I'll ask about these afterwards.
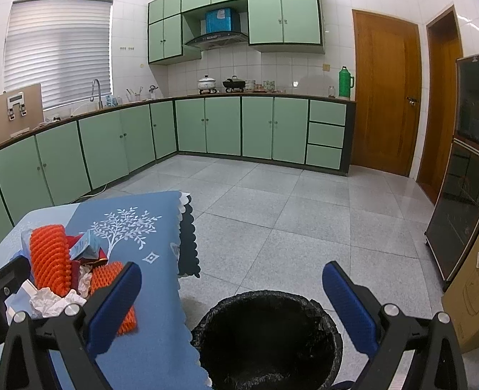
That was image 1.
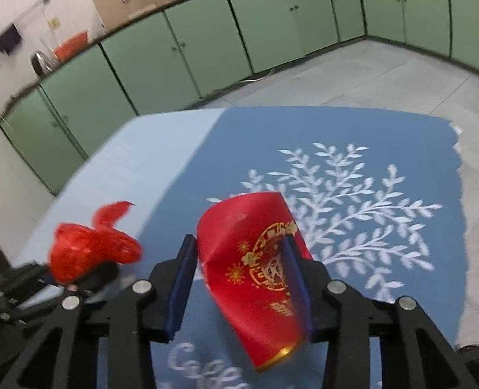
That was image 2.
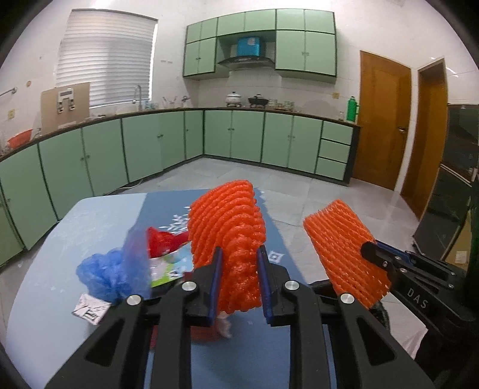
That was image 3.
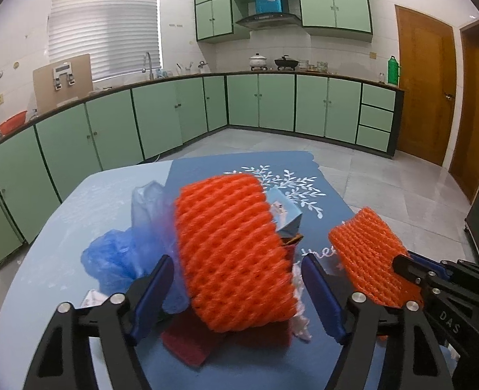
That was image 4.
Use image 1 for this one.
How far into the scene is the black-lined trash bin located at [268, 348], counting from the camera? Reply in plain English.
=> 54.0 cm.
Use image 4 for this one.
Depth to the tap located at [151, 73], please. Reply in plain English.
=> 183.9 cm.
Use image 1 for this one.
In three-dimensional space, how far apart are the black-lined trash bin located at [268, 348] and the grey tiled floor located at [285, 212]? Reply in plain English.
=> Roughly 100.3 cm.
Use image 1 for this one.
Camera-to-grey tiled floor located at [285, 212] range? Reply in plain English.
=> Estimated at 145.7 cm.
